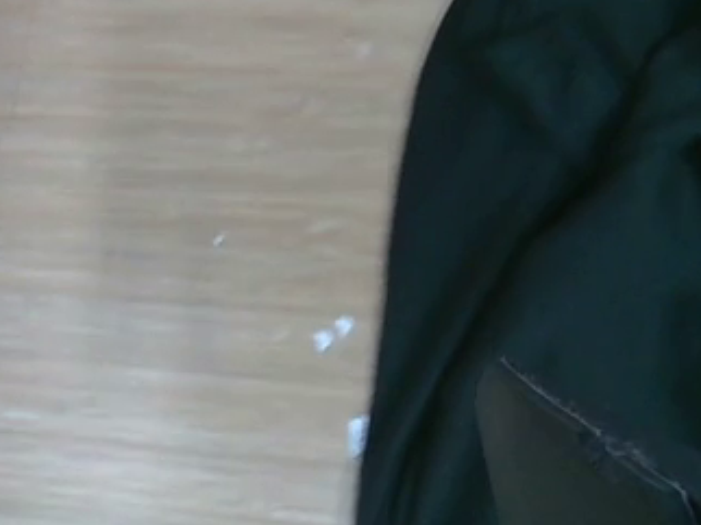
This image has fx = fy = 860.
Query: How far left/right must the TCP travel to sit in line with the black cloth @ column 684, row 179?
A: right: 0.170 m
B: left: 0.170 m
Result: A
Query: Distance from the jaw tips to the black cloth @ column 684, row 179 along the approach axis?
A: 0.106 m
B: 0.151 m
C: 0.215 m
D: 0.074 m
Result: B
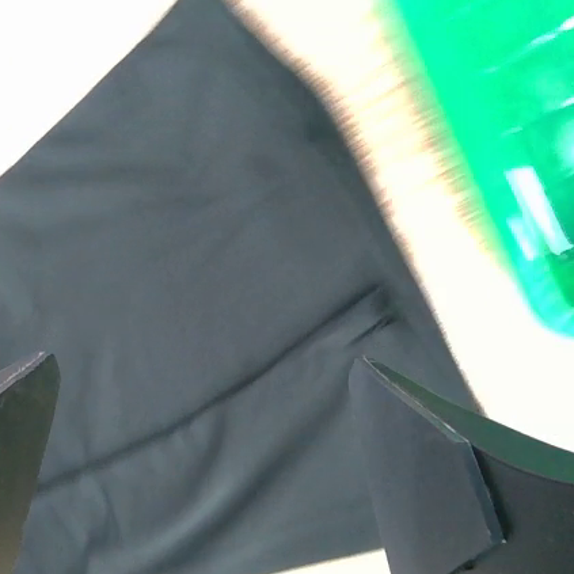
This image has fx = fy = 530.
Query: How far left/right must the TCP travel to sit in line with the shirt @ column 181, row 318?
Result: Left: 0.015 m.
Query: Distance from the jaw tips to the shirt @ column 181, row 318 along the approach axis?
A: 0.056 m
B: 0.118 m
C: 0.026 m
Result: B
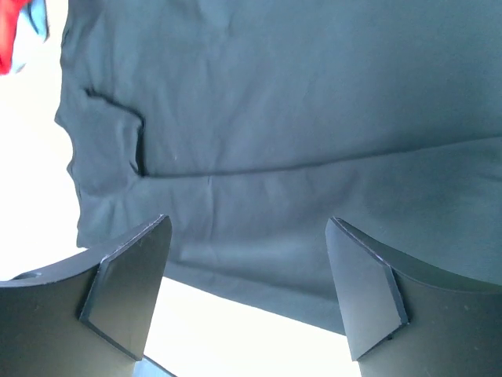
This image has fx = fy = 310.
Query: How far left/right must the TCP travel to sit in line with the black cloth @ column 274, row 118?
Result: Right: 0.019 m.
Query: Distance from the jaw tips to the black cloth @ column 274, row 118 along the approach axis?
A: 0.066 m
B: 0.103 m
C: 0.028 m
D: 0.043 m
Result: B
